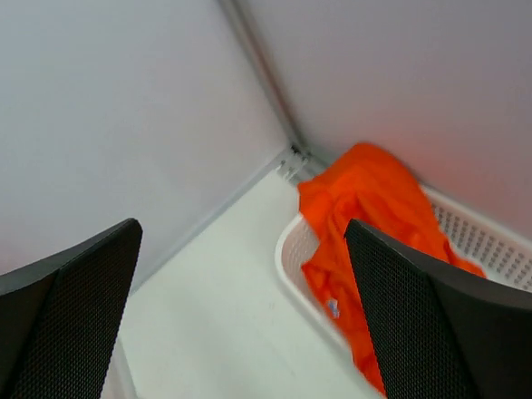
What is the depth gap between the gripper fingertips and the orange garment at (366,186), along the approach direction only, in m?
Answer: It's 0.244 m.
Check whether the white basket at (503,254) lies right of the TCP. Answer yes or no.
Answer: yes
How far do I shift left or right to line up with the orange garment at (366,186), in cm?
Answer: For the orange garment at (366,186): 17.7 cm to the right.
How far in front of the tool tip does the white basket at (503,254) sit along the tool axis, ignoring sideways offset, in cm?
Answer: 13.0 cm in the pointing direction.
